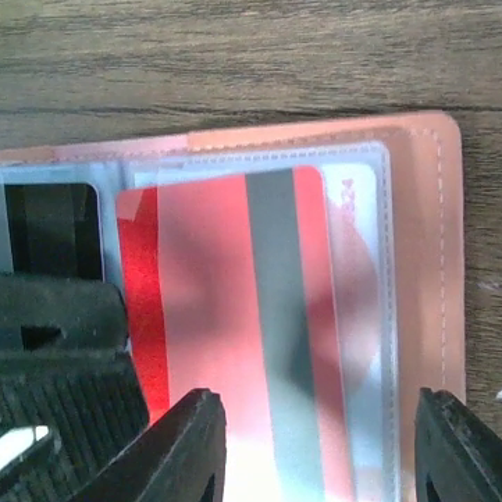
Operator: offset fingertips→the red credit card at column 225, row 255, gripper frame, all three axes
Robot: Left: 0.8 inches, then up: 0.7 inches, then forward: 1.2 inches
